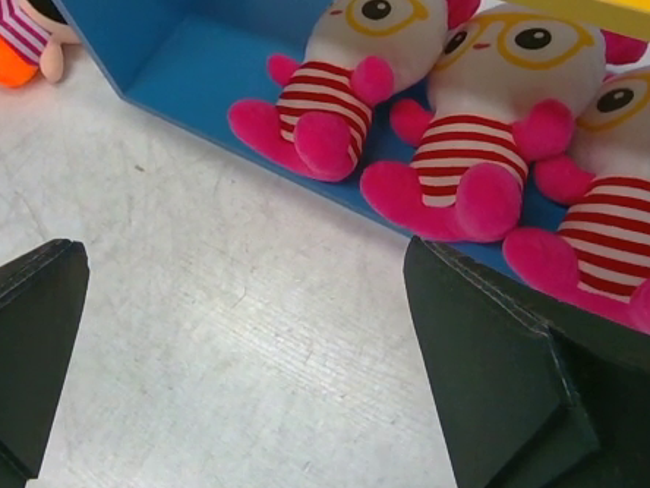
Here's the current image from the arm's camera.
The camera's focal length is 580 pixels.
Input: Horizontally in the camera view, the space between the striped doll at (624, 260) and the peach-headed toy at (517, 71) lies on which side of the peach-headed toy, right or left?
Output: right
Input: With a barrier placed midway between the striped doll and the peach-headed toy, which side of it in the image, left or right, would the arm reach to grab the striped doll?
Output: right
